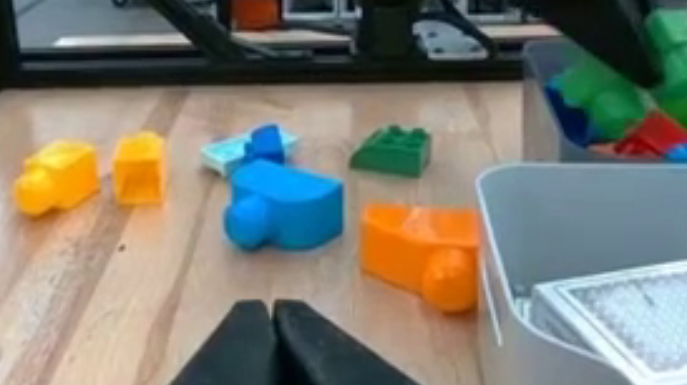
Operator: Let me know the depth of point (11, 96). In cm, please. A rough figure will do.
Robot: 72 cm.
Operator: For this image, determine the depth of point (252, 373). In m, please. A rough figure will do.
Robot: 0.08 m.
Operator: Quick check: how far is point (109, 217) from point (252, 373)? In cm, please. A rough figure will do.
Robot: 45 cm.
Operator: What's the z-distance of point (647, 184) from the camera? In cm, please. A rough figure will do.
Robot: 38 cm.
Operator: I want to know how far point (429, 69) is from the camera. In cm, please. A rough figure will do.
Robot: 75 cm.
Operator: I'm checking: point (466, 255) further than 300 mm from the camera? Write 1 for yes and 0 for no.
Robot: 1
